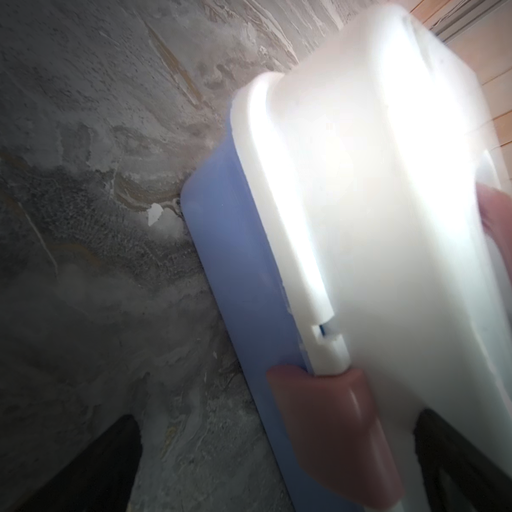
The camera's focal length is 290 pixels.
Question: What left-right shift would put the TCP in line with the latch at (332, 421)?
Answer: 2.1 centimetres right

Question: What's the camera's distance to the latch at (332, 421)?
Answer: ~10.7 centimetres

